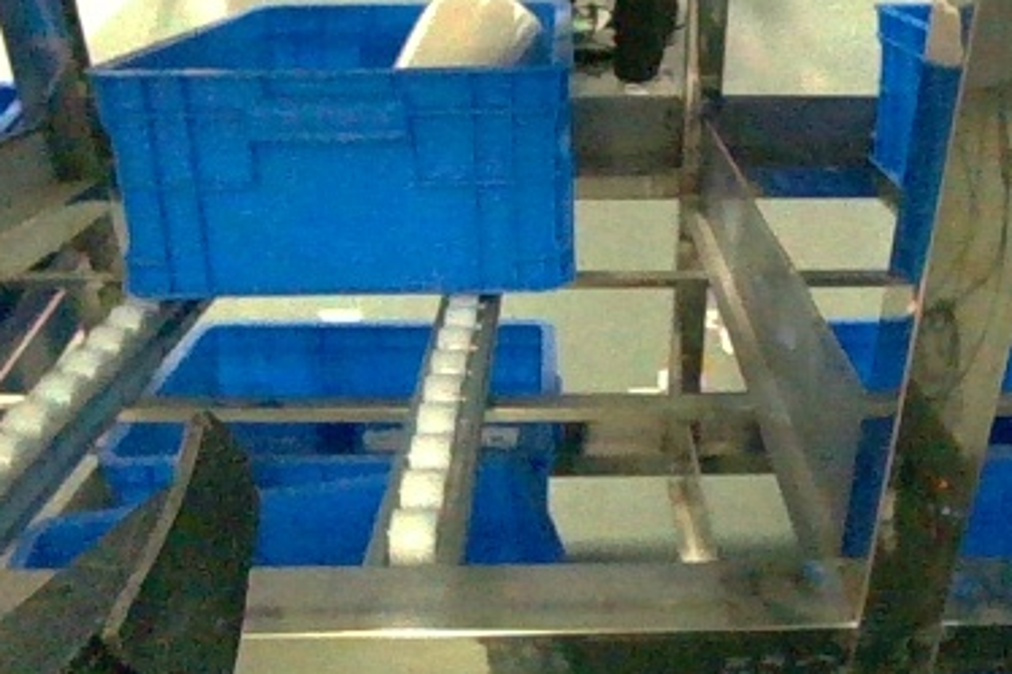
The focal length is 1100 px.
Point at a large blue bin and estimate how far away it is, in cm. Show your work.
Location: (288, 166)
Edges: (116, 154), (570, 145)
Size in the image = sqrt((570 - 116)^2 + (154 - 145)^2) = 454 px
Real size: about 30.6 cm
Depth = focal length * real size / size in the image = 1100 * 30.6 / 454 = 74.1 cm
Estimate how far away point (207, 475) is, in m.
0.09
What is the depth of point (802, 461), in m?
0.61
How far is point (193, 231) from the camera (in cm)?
75.0
